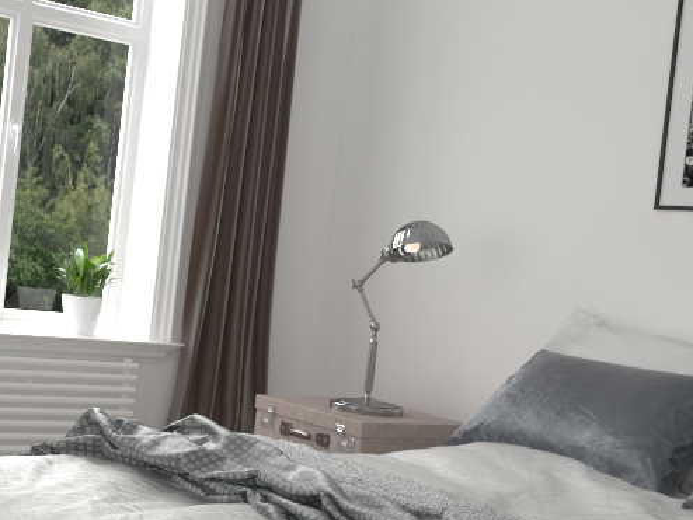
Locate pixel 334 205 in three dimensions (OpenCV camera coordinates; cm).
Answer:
(-5, -24, 557)

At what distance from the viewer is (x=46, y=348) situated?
4.76 m

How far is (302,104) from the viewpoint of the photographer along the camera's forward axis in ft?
17.9

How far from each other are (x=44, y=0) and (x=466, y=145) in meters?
1.81

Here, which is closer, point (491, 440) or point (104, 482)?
point (104, 482)

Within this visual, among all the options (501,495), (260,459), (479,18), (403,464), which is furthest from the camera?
(479,18)

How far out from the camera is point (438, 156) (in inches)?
199

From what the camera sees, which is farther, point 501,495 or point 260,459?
point 501,495

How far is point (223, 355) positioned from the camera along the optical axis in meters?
5.19

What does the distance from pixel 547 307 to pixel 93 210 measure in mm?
1995

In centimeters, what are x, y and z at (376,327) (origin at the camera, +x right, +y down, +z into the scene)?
(11, 24, 449)

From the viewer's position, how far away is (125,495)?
2.66 metres

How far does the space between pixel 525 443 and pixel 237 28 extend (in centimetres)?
234

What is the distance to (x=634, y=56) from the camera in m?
4.30

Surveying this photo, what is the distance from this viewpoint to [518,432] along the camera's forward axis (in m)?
3.61

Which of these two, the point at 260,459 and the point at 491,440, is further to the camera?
the point at 491,440

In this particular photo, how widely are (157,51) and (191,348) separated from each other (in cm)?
127

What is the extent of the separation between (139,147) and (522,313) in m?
1.82

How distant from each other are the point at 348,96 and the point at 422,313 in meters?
1.13

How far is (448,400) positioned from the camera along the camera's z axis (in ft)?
16.0

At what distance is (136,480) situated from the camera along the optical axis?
2.82 meters

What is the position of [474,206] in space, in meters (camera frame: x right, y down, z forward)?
(0.50, -0.21, 4.85)

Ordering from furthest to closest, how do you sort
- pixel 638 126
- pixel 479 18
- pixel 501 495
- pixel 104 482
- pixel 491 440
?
1. pixel 479 18
2. pixel 638 126
3. pixel 491 440
4. pixel 501 495
5. pixel 104 482
